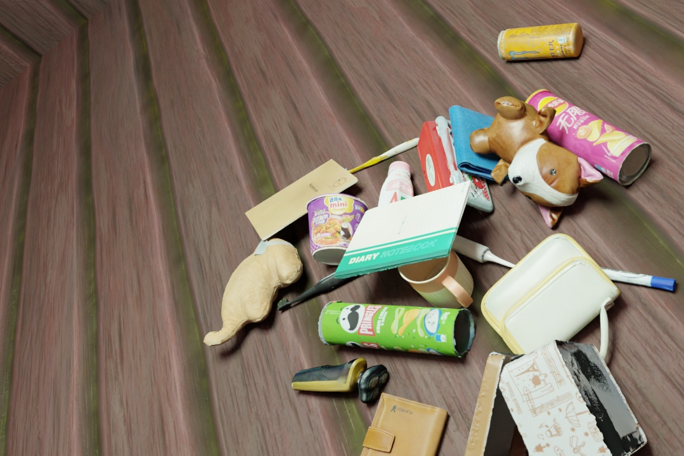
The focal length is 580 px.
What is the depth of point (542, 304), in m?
0.742
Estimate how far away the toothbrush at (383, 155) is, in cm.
113.6
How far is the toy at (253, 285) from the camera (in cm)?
105.3
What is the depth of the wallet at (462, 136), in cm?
98.2
